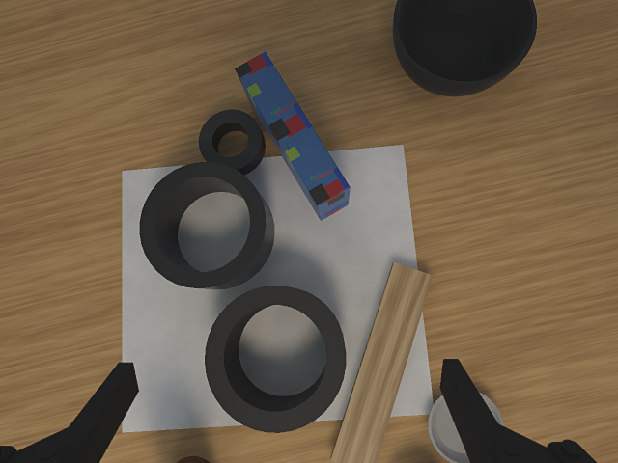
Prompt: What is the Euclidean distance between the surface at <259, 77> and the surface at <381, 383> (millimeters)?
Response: 262mm.

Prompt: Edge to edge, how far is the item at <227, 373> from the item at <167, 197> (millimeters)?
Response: 14mm.

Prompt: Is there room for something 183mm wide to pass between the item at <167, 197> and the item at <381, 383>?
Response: No.

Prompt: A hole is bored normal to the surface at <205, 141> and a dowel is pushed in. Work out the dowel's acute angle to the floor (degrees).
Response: 90 degrees.

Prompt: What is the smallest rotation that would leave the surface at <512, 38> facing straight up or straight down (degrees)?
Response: 70 degrees.

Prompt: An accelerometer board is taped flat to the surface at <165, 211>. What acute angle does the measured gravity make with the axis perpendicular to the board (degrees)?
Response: 90 degrees.

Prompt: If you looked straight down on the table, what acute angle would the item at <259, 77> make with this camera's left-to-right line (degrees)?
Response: 60 degrees.

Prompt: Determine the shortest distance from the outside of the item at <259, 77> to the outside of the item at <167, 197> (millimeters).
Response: 33mm.

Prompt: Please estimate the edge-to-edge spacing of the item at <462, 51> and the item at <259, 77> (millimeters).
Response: 97mm.

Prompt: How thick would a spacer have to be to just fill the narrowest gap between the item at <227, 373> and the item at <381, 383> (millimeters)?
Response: 13mm.

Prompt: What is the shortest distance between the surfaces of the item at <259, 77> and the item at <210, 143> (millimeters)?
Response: 4mm.

